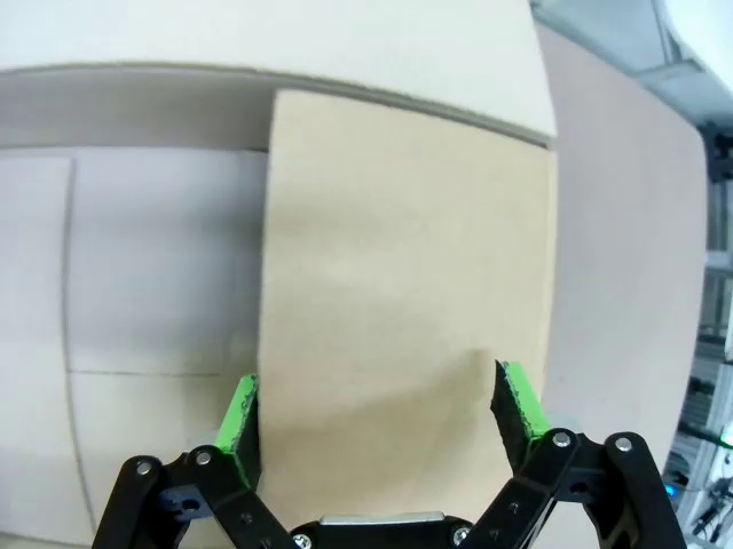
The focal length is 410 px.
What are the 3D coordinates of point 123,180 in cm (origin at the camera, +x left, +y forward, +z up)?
(12.9, 19.0, 5.4)

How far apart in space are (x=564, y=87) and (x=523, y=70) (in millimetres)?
185

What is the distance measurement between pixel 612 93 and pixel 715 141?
2248 mm

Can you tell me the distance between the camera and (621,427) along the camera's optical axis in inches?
14.54

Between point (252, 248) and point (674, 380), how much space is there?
501 millimetres

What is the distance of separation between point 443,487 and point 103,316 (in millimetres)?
186

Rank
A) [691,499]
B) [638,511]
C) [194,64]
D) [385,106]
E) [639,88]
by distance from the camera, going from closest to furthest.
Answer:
1. [638,511]
2. [194,64]
3. [385,106]
4. [639,88]
5. [691,499]

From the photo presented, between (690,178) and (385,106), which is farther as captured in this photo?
(690,178)

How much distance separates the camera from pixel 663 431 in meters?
0.417

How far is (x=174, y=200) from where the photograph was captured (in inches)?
7.92

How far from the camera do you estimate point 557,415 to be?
32.2 centimetres

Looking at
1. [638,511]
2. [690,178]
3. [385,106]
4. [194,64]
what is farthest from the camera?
[690,178]

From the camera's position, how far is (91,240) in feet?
0.612

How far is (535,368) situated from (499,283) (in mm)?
45

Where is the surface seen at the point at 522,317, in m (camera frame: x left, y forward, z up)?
(-0.065, 0.165, -0.014)

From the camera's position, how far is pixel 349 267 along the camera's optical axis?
5.11 inches

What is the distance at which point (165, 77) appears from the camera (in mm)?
117

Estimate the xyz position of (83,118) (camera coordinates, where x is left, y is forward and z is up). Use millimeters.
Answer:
(125, 143, 72)

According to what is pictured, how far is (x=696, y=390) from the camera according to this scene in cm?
110.9

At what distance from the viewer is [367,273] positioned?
0.433ft

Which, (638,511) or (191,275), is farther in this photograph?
(191,275)

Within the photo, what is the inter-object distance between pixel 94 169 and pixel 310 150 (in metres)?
0.142

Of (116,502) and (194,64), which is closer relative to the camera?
(116,502)
